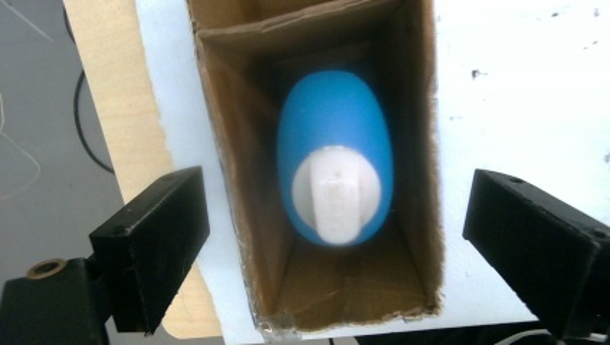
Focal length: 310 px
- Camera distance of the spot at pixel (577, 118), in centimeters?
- 27.2 centimeters
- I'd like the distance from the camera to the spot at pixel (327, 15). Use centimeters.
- 12.3 centimeters
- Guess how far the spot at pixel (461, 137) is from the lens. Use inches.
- 11.2 inches
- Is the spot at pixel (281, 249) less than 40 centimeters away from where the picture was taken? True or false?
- True
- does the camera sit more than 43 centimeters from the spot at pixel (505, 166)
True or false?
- False
